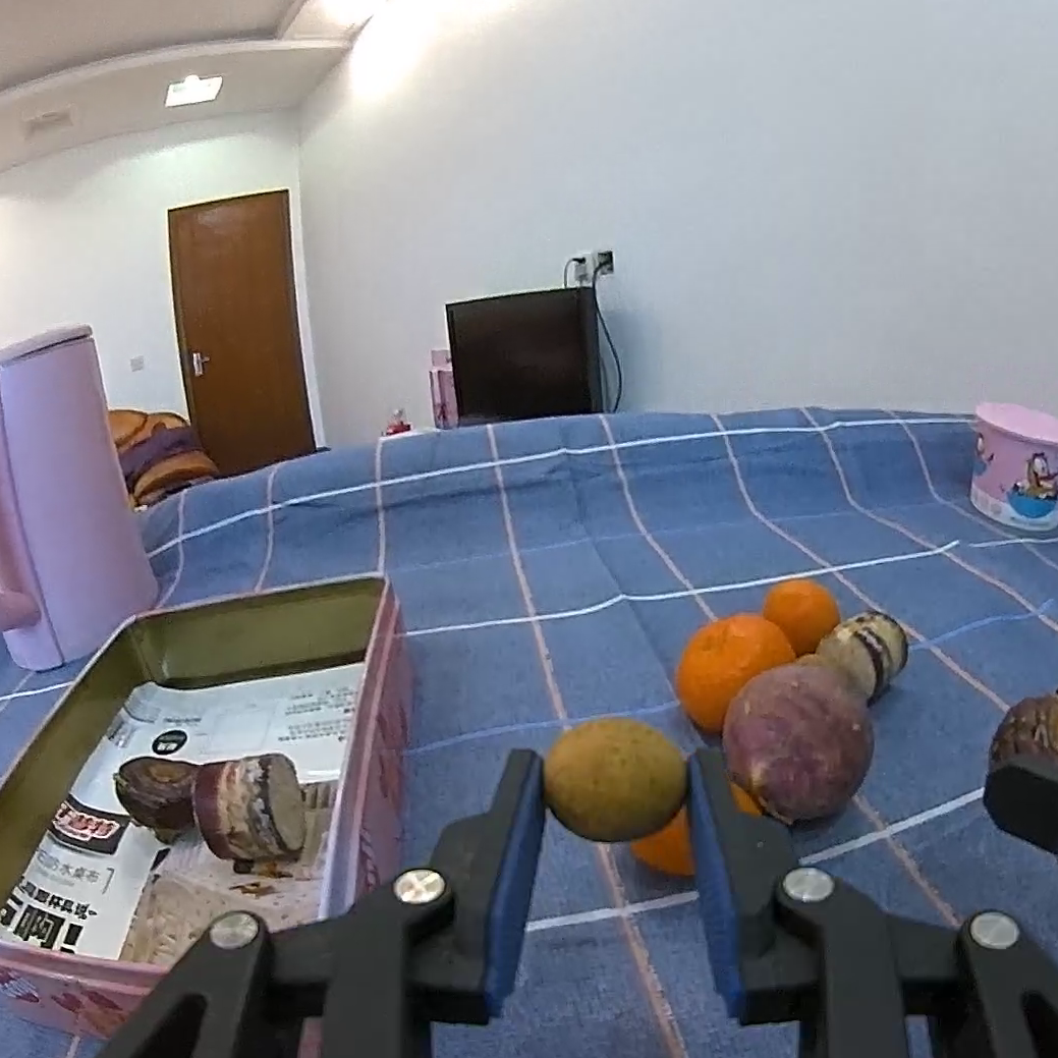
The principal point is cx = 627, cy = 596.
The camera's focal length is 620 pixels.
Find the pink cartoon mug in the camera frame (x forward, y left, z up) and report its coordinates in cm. (39.7, -31.9, 11.3)
